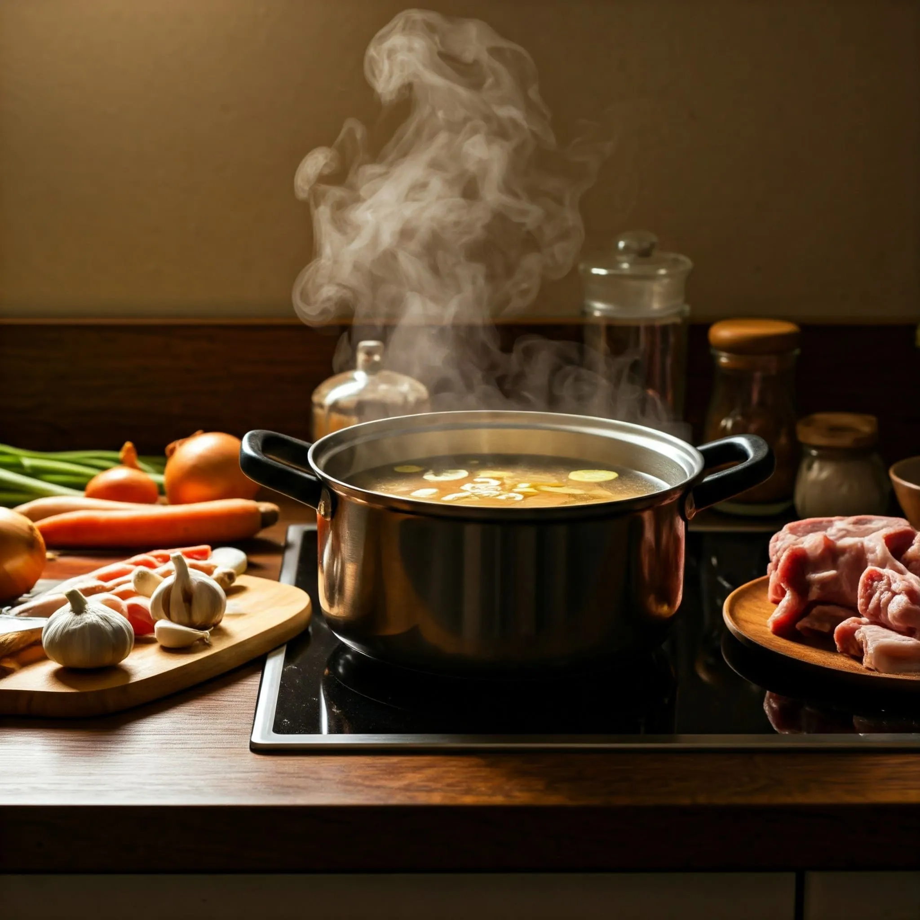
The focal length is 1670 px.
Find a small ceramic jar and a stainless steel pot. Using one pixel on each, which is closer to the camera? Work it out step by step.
Small ceramic jar: at (840, 466), depth: about 127.9 cm
Stainless steel pot: at (502, 551), depth: about 94.0 cm
Depths: 94.0 < 127.9
Answer: stainless steel pot
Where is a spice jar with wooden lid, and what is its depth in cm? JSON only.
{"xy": [757, 402], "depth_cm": 134.1}
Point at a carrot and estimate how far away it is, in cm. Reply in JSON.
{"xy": [161, 524], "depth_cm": 123.4}
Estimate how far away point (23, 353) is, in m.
1.42
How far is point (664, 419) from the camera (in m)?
1.37
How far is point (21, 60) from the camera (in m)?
1.40
